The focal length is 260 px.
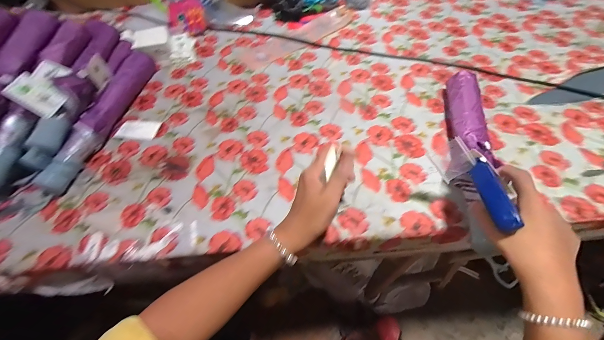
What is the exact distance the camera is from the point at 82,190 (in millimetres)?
393

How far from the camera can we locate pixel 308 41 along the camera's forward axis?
62.9cm

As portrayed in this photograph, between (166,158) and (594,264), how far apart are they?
1.323 metres

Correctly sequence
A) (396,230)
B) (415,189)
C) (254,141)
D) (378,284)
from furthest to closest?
(378,284)
(254,141)
(415,189)
(396,230)

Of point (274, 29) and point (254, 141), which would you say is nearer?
point (254, 141)

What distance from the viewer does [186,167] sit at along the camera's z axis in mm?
424

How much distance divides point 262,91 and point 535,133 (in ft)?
1.651

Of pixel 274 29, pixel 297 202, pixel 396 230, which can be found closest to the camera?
pixel 297 202

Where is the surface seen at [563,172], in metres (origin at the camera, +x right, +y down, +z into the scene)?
(0.402, 0.004, 0.396)

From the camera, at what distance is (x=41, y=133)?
1.250 ft

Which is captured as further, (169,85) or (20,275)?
(169,85)

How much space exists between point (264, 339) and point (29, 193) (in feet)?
2.465

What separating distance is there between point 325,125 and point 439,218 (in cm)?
23.9

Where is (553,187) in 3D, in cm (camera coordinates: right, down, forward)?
(37.2, 2.7, 38.1)

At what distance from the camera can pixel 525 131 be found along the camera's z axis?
1.460 ft

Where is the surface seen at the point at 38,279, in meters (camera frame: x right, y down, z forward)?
(-0.359, 0.150, 0.351)

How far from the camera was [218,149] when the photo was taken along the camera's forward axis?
445 millimetres

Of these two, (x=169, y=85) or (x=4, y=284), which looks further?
(x=169, y=85)

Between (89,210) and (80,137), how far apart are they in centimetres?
12.2

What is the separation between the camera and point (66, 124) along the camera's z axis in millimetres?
407

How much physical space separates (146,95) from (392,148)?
0.489 m

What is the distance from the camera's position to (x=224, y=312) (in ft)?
0.981

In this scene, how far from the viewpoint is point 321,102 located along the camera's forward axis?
1.663 ft
